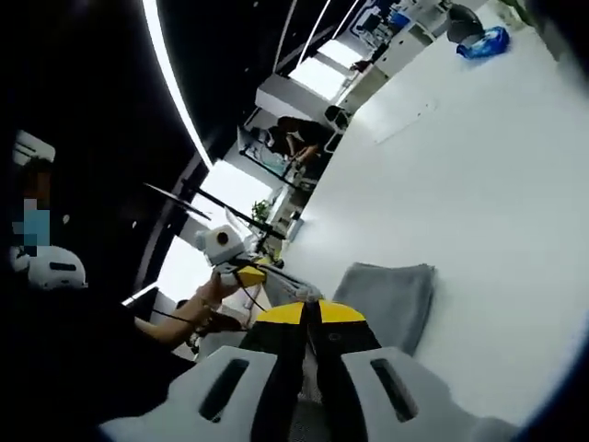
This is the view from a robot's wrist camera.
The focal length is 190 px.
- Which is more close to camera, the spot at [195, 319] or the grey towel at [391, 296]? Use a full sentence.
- Of the spot at [195, 319] and the grey towel at [391, 296], the one in front from the camera's view is the grey towel at [391, 296].
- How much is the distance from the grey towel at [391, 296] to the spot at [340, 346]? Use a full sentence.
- The straight-line distance between the grey towel at [391, 296] and the spot at [340, 346] is 0.189 m.
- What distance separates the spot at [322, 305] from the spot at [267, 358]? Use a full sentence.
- Measured point to point, the spot at [322, 305] and the spot at [267, 358] are 0.055 m apart.
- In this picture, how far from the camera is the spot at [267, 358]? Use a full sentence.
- In this image, the depth of the spot at [267, 358] is roughly 0.052 m.
